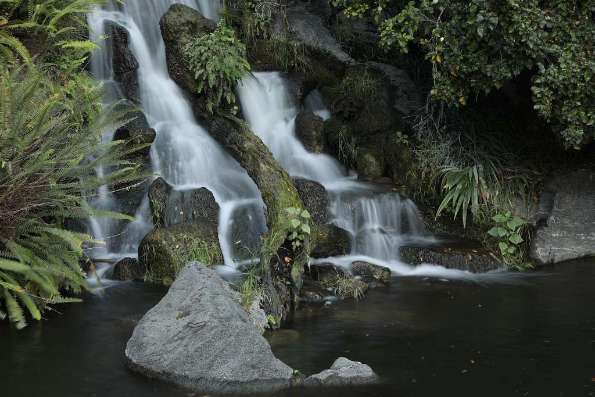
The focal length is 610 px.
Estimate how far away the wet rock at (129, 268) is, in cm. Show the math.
Endpoints: (111, 275), (143, 275)
Real span ≈ 37.4 cm
Span in the image = 143 − 111 = 32 px
Depth = focal length × real span / span in the image = 610 × 37.4 / 32 = 712.9 cm
